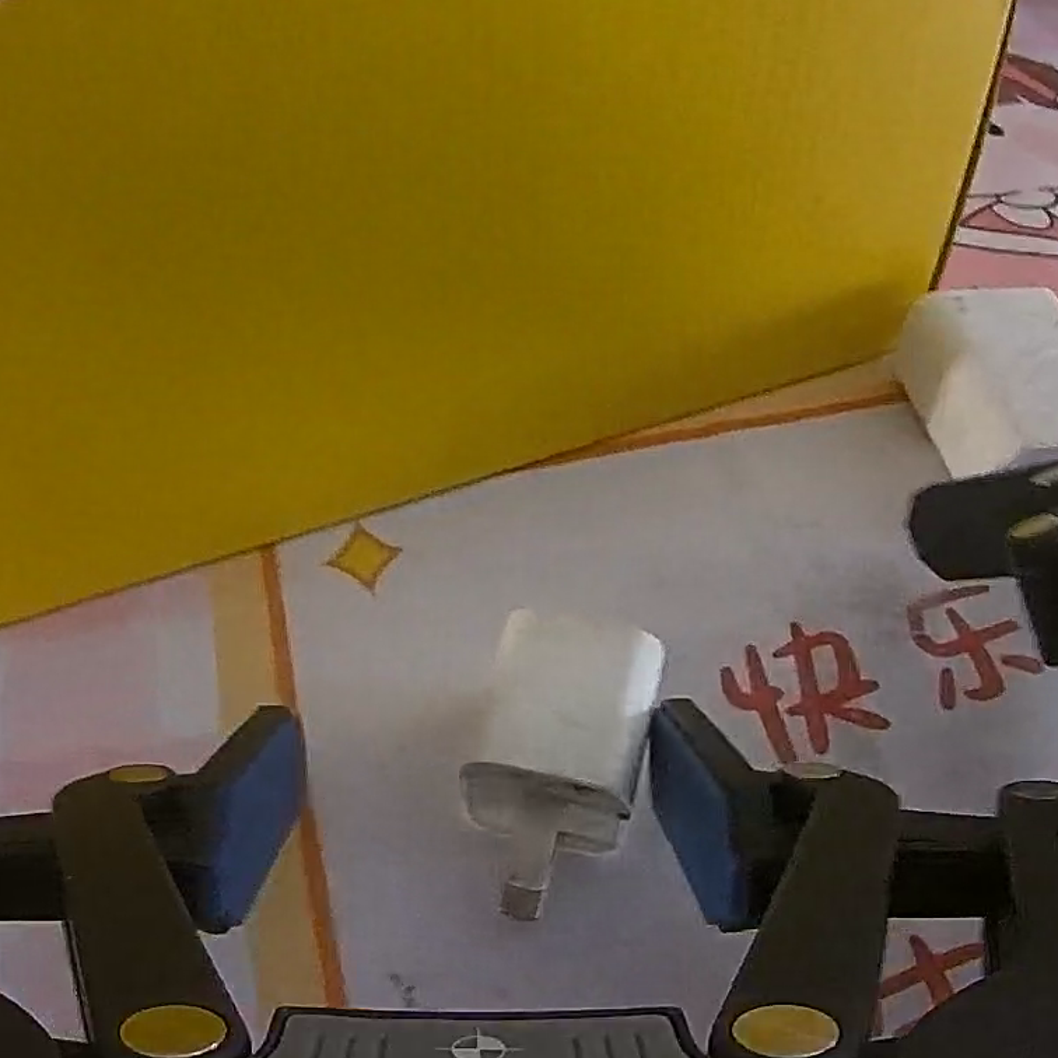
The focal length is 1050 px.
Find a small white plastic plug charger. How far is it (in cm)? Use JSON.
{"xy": [568, 741], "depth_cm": 14.4}
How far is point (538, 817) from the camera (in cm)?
14.6
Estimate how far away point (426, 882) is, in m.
0.16
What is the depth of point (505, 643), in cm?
15.8
